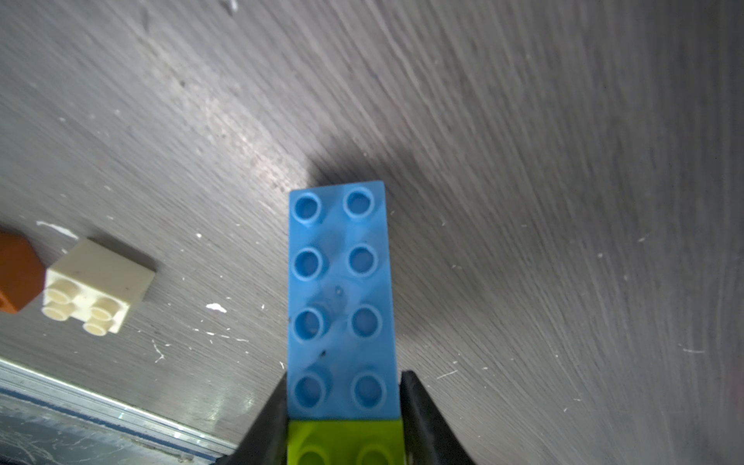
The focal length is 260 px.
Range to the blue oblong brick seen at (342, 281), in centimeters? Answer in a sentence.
The camera is separated from the blue oblong brick seen at (342, 281) by 7.1 centimeters.

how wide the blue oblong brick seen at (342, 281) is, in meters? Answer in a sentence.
The width across the blue oblong brick seen at (342, 281) works out to 0.028 meters.

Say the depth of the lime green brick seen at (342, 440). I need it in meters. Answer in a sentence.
Along the camera's viewing axis, the lime green brick seen at (342, 440) is 0.064 meters out.

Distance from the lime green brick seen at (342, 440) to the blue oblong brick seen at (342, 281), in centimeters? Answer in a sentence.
The actual distance between the blue oblong brick seen at (342, 281) and the lime green brick seen at (342, 440) is close to 3.6 centimeters.

